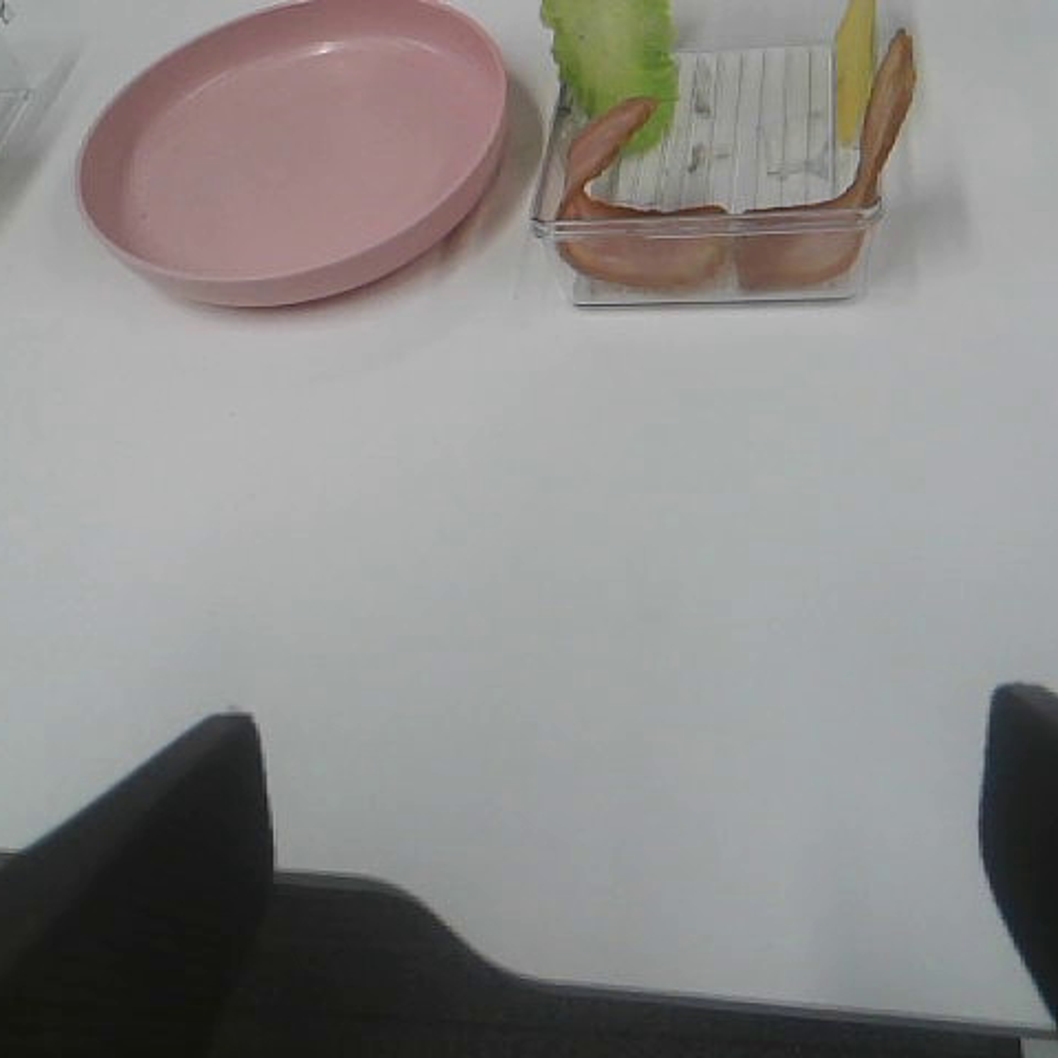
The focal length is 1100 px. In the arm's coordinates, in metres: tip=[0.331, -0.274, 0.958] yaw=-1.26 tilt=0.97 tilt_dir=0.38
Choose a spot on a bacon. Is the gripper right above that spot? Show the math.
Bacon: pixel (660, 239)
Spot straight below the gripper: below the picture
Offset right in the picture ~ 0.009 m
Offset up in the picture ~ 0.270 m
Picture right, in the arm's axes = (cos(yaw), sin(yaw)) = (cos(-1.26), sin(-1.26)) = (0.306, -0.952)
Picture up, in the arm's axes = (-sin(yaw), cos(yaw)) = (0.952, 0.306)
Move = offset right * picture right + offset up * picture up = 0.009 * (0.306, -0.952) + 0.270 * (0.952, 0.306) = (0.260, 0.074) m
Goal = tip + move = (0.331, -0.274) + (0.260, 0.074) = (0.591, -0.200) m
Length of the move = sqrt(0.260**2 + 0.074**2) = 0.270 m
Lined up (within 0.02 m)? 0.270 >= 0.02, so no
